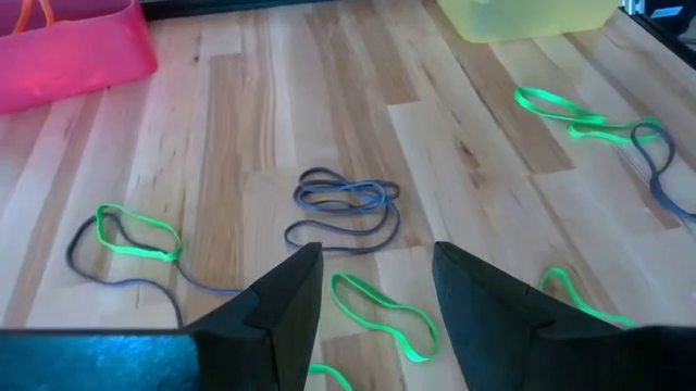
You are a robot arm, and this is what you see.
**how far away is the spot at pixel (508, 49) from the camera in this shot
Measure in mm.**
around 373 mm

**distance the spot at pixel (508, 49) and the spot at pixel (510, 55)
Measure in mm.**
around 12 mm

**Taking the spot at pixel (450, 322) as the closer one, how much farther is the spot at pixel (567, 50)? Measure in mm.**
around 279 mm

